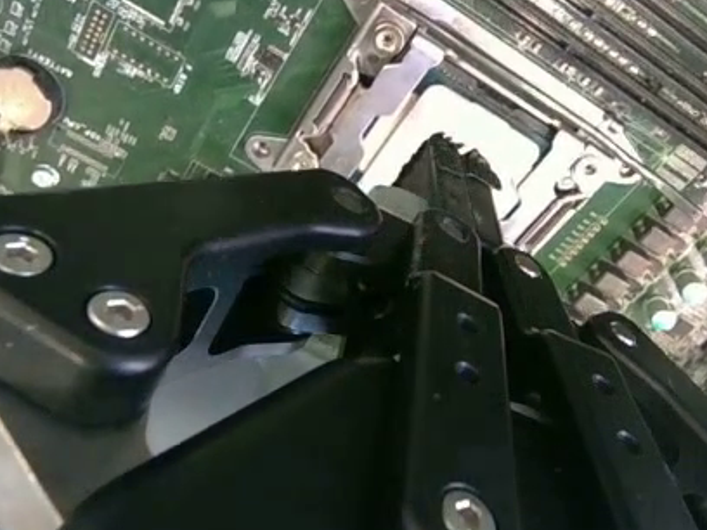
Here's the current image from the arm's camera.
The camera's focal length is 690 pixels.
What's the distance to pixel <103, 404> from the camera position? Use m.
0.070 m
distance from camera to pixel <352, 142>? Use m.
0.193 m
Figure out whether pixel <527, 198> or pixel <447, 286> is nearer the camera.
Pixel <447, 286>
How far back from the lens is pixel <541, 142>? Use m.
0.190 m
